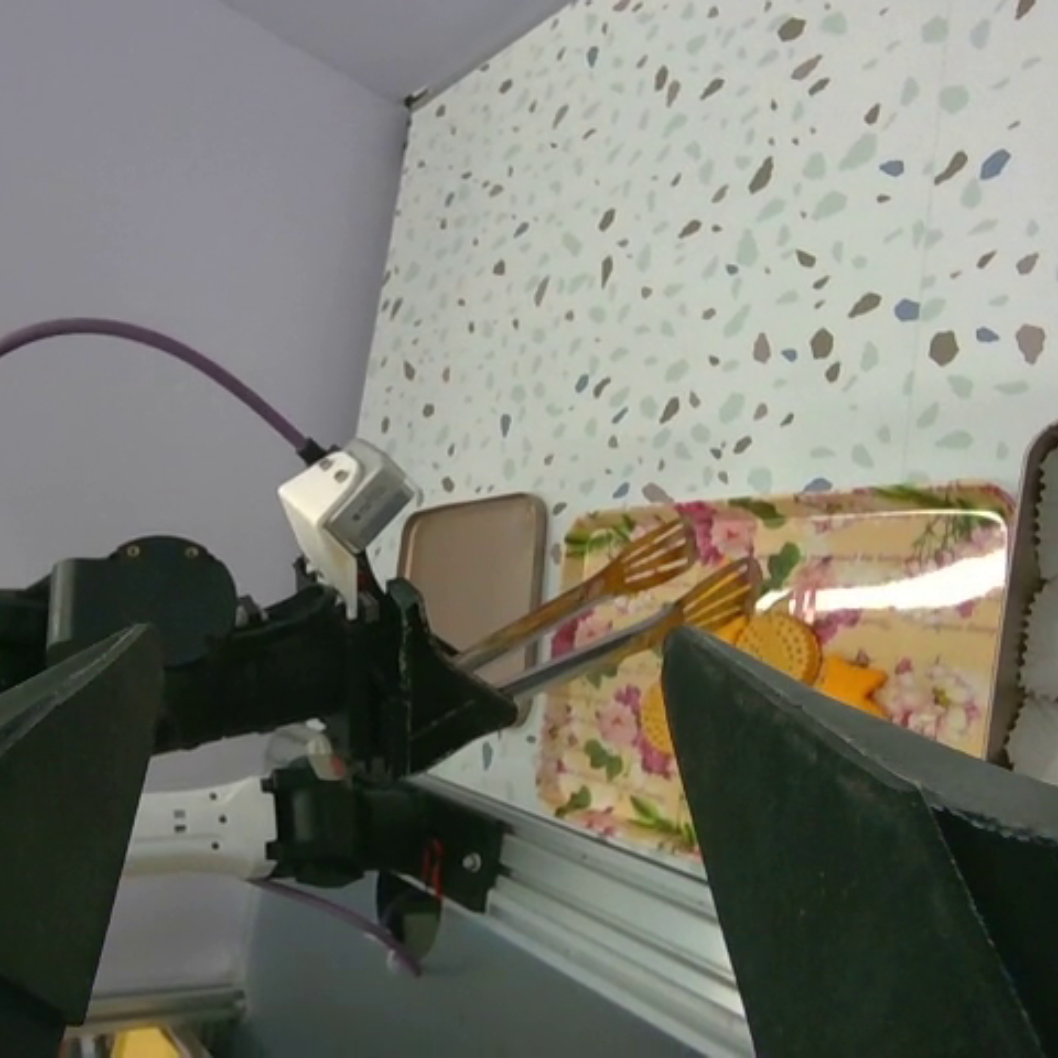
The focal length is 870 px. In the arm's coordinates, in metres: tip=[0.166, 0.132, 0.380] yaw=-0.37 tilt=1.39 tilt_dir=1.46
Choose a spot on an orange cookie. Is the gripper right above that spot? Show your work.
Orange cookie: at (781, 640)
Going straight down, the gripper lands: right of the image
Error right in the image ≈ -0.144 m
Error up in the image ≈ 0.087 m
Image right, in the arm's axes = (cos(yaw), sin(yaw)) = (cos(-0.37), sin(-0.37)) = (0.932, -0.362)
Image up, in the arm's axes = (-sin(yaw), cos(yaw)) = (0.362, 0.932)
Move = error right × image right + error up × image up = -0.144 × (0.932, -0.362) + 0.087 × (0.362, 0.932) = (-0.103, 0.133) m
Goal = tip + move = (0.166, 0.132) + (-0.103, 0.133) = (0.063, 0.265) m
Length of the move = √((-0.103)² + 0.133²) = 0.168 m
Lined up (within 0.02 m)? 0.168 ≥ 0.02, so no
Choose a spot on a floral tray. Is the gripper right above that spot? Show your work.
Floral tray: at (893, 571)
Going straight down, the gripper lands: right of the image
Error right in the image ≈ -0.082 m
Error up in the image ≈ 0.112 m
Image right, in the arm's axes = (cos(yaw), sin(yaw)) = (cos(-0.37), sin(-0.37)) = (0.932, -0.362)
Image up, in the arm's axes = (-sin(yaw), cos(yaw)) = (0.362, 0.932)
Move = error right × image right + error up × image up = -0.082 × (0.932, -0.362) + 0.112 × (0.362, 0.932) = (-0.036, 0.134) m
Goal = tip + move = (0.166, 0.132) + (-0.036, 0.134) = (0.130, 0.266) m
Length of the move = √((-0.036)² + 0.134²) = 0.139 m
Lined up (within 0.02 m)? 0.139 ≥ 0.02, so no
